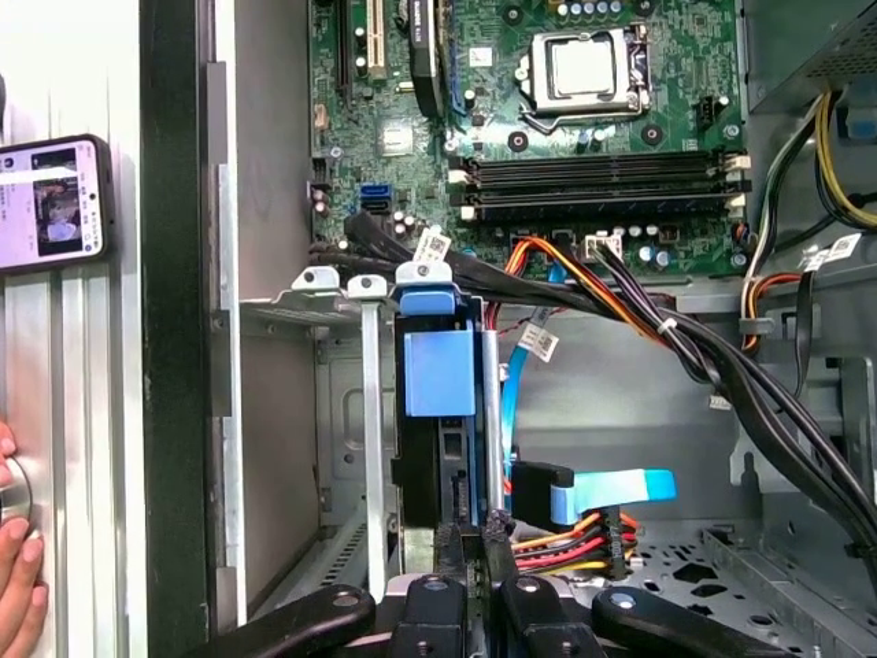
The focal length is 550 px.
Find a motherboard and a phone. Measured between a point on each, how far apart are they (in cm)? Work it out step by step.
Motherboard: at (495, 122), depth ≈ 30.9 cm
Phone: at (56, 181), depth ≈ 33.1 cm
Offset in the image plane ≈ 26.9 cm
Depth offset = 33.1 - 30.9 = 2.2 cm
Distance = √(offset in the image plane² + depth offset²) = √(26.9² + 2.2²) = 27.0 cm
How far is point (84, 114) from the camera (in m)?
0.345
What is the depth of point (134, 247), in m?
0.341
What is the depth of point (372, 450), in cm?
17.1
